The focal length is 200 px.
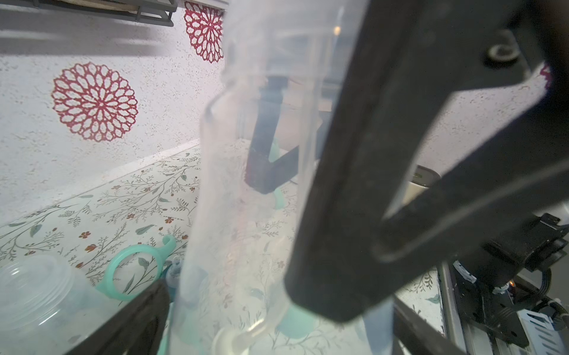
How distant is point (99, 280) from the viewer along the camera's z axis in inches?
11.83

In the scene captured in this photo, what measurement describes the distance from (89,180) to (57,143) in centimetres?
10.0

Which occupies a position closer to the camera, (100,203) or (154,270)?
(154,270)

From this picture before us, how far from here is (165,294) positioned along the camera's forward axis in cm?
9.0

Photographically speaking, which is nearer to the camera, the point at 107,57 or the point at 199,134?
the point at 107,57

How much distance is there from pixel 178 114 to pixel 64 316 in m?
0.588

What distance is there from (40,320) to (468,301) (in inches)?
19.56

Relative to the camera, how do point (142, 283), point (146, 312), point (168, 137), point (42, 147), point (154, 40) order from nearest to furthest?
point (146, 312), point (142, 283), point (42, 147), point (154, 40), point (168, 137)

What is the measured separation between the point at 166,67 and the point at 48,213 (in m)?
0.436

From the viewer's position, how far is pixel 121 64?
1.609 ft

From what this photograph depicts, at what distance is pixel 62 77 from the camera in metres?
0.412

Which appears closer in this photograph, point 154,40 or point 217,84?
point 154,40

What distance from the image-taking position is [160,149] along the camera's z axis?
63.6cm

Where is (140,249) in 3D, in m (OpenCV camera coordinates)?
(-0.227, 0.122, 0.347)

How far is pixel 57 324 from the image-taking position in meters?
0.160

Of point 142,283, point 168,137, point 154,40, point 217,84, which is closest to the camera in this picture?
point 142,283

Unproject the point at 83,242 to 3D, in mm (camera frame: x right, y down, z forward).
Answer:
(-332, 111, 352)

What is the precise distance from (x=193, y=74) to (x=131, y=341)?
722 mm

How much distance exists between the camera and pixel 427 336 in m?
0.064

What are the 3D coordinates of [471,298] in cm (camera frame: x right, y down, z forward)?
(30.6, 17.6, 30.2)

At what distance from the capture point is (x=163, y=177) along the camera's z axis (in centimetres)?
52.7

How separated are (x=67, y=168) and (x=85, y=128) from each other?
0.094 m

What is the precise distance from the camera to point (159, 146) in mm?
631
